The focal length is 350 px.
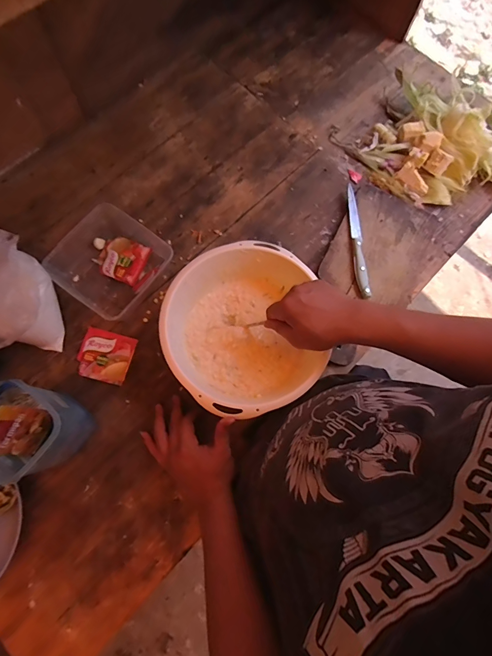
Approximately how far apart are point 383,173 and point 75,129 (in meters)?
0.59

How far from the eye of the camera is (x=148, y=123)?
0.67 metres

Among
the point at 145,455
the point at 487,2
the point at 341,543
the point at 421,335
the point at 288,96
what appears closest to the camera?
the point at 341,543

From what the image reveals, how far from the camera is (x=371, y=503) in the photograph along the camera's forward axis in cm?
23.1

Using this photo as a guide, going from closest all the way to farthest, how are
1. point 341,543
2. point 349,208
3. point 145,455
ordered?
point 341,543, point 145,455, point 349,208

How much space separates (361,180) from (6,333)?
65.6 centimetres

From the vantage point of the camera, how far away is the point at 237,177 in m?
0.66

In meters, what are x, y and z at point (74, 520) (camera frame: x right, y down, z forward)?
(-0.249, 0.279, 0.504)

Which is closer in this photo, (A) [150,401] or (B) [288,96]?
(A) [150,401]

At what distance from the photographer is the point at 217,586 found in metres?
0.39

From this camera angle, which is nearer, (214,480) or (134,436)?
(214,480)

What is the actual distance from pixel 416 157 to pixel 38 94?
2.199ft

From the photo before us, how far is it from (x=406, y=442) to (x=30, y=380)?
54.5 cm

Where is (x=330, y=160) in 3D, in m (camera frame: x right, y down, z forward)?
(0.166, -0.332, 0.685)

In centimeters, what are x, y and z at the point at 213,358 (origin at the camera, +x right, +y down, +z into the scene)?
(-5.0, 4.7, 53.3)

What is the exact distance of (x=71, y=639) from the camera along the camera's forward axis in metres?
0.47

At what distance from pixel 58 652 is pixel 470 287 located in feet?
5.57

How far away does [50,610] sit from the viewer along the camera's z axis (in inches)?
18.60

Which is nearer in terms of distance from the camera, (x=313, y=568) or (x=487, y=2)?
(x=313, y=568)

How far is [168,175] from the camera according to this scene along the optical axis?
656 millimetres

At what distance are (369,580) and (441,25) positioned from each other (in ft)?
8.37

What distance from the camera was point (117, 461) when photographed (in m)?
0.53

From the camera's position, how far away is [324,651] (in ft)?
0.61
